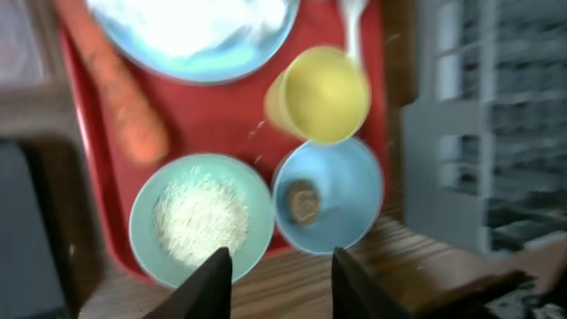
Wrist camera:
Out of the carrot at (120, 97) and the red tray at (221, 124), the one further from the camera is the red tray.
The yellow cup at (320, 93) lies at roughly 10.8 inches from the camera.
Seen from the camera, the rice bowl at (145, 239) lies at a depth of 9.6 inches.
